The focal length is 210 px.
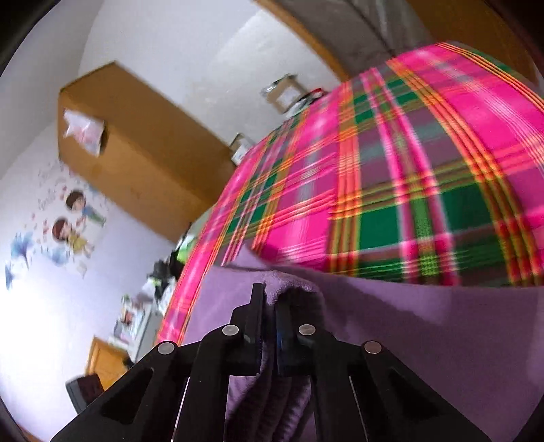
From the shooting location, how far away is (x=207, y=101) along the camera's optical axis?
4.211 ft

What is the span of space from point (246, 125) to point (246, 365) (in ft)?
5.332

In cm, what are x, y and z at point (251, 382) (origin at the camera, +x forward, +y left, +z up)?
(8.8, 1.0, -7.7)

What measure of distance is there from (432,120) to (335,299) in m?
0.192

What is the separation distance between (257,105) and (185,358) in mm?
1524

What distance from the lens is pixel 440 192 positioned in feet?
0.365

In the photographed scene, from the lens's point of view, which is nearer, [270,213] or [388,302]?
[388,302]

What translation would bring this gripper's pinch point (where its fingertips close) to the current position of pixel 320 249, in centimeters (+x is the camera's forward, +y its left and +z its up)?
(4.4, -4.1, 2.3)

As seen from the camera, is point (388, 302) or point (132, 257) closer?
point (388, 302)

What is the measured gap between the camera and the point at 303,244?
19.1 centimetres

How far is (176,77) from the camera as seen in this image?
3.604 ft

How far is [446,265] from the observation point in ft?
0.298

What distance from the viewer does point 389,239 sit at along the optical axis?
130 millimetres

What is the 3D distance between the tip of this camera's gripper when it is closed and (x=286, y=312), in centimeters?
3.8

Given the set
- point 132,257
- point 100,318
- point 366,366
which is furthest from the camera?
point 132,257

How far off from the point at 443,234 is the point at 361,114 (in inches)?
7.99

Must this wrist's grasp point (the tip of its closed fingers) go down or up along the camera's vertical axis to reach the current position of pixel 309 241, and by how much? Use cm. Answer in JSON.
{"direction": "up", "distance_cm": 2.9}

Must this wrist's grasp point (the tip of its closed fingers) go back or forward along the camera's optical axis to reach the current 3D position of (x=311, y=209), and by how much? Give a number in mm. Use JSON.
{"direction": "forward", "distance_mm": 79}

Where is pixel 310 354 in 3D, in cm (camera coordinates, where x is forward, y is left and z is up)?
(6.7, -1.4, -4.5)

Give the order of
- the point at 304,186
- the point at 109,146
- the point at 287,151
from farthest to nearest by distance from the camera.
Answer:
the point at 109,146 → the point at 287,151 → the point at 304,186

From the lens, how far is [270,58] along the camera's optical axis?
947 millimetres

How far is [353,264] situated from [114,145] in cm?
132.6

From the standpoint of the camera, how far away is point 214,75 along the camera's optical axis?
1.091 m

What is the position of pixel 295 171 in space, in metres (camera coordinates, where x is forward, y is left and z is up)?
(0.270, -0.033, 0.082)

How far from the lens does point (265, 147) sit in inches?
16.38

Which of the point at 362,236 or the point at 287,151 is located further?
the point at 287,151

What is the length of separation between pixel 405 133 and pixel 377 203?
0.286ft
